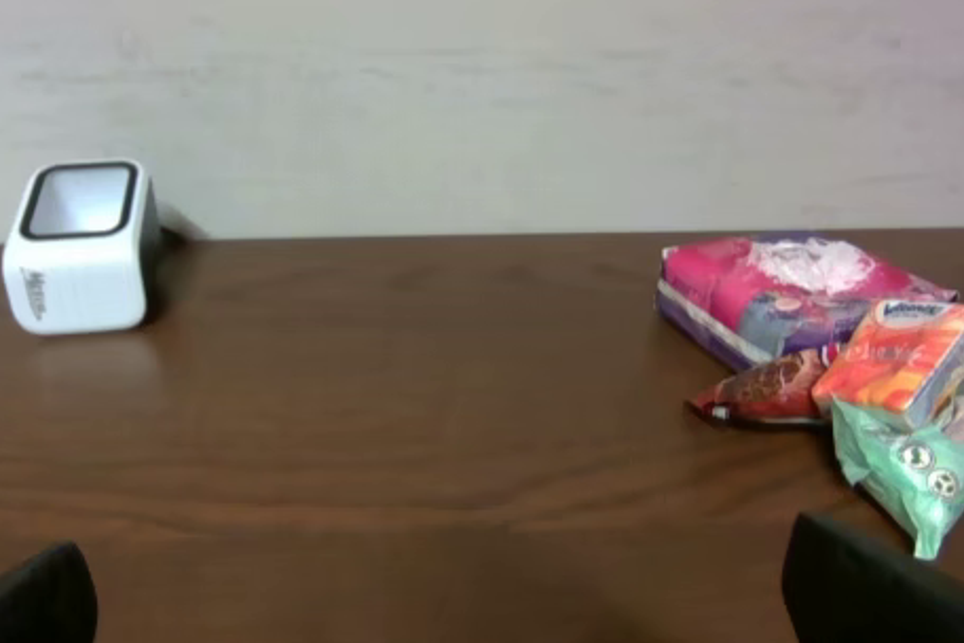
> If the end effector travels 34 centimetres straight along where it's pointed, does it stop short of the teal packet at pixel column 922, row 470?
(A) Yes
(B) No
B
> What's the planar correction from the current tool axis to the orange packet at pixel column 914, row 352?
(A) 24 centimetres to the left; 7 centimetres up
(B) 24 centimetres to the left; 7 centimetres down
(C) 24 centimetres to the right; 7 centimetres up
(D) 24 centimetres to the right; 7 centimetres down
D
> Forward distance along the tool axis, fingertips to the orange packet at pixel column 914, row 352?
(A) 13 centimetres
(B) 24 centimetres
B
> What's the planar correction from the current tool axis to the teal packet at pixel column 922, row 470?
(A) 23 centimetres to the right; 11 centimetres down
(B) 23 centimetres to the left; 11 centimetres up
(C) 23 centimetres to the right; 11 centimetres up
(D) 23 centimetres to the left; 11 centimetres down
A
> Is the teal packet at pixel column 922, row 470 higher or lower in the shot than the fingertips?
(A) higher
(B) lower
A
